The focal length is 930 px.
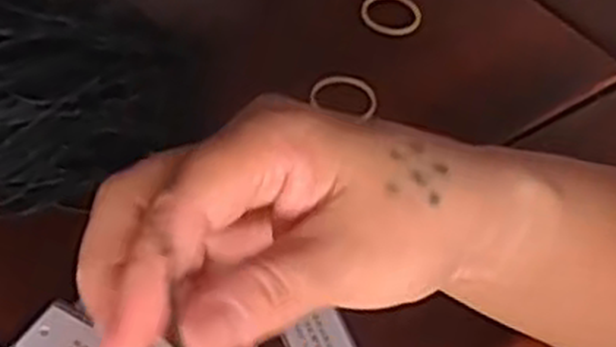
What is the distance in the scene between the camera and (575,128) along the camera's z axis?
0.470 meters

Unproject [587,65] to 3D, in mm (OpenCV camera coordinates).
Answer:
(142, -55, 498)

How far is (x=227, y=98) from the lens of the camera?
427mm

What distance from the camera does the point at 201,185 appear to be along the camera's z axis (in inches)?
9.59

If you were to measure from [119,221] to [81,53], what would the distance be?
16.9cm

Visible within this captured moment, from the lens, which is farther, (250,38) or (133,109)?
(250,38)

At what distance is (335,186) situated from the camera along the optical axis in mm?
253

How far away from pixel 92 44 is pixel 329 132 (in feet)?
0.623

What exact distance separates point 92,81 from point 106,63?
0.012m

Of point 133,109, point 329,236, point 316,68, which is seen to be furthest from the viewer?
point 316,68

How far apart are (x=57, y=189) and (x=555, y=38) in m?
0.277

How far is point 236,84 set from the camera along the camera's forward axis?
17.23 inches

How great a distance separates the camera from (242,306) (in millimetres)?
231

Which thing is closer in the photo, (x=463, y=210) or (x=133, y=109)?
(x=463, y=210)

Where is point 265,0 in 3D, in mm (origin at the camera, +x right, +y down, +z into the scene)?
(-23, -90, 490)

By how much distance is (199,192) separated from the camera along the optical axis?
0.796 ft

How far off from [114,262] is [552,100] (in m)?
0.294

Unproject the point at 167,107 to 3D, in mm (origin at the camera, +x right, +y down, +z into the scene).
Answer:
(-62, -29, 405)

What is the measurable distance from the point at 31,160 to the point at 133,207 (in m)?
0.139

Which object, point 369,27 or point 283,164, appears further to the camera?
point 369,27

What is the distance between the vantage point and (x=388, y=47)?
0.486 meters

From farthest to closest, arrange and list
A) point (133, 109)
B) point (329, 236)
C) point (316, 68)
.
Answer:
point (316, 68), point (133, 109), point (329, 236)

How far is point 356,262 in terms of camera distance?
0.250 meters
